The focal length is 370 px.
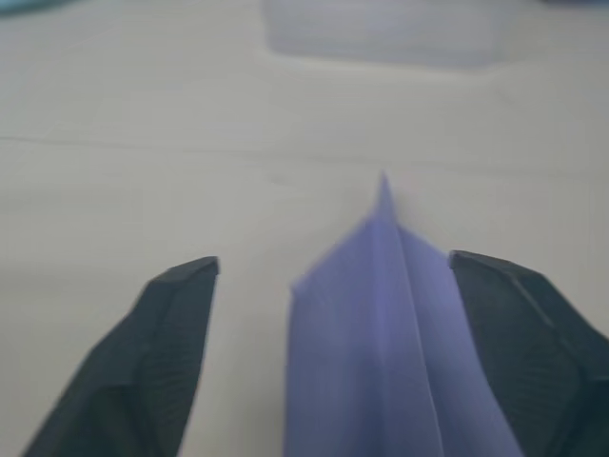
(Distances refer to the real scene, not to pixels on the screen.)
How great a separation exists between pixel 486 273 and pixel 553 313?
0.019 meters

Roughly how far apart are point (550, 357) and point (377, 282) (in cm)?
8.7

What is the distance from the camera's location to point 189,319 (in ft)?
0.253

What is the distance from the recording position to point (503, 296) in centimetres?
7.6

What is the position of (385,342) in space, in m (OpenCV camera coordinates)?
(0.029, 0.042, 0.134)

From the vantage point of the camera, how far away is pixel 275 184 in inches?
7.74

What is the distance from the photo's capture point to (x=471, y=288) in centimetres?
8.9

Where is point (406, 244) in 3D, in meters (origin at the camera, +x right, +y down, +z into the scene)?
(0.044, 0.008, 0.160)

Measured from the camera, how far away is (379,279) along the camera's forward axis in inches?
5.90

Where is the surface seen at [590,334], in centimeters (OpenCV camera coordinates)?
(4.7, 1.8, 6.1)

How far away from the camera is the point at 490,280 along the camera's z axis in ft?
0.267

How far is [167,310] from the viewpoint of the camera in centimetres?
6.8

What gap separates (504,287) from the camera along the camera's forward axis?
75 millimetres

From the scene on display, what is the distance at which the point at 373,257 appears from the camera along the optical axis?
6.16 inches
